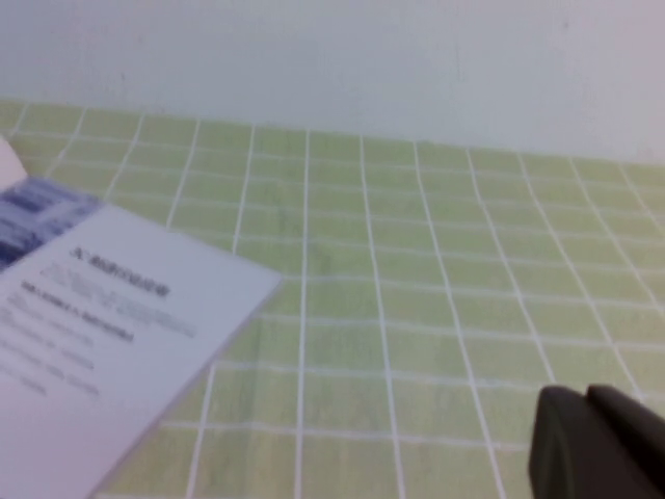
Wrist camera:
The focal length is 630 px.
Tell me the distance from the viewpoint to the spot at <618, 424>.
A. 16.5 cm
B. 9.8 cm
B
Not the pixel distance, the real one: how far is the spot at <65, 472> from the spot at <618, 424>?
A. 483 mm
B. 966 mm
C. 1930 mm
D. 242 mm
D
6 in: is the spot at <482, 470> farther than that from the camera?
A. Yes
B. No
A
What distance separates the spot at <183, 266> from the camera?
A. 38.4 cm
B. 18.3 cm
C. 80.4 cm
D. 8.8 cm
A
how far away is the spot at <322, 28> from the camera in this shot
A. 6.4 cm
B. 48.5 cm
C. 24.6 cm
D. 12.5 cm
B
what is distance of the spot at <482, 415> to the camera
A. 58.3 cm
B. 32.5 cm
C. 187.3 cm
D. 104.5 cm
B
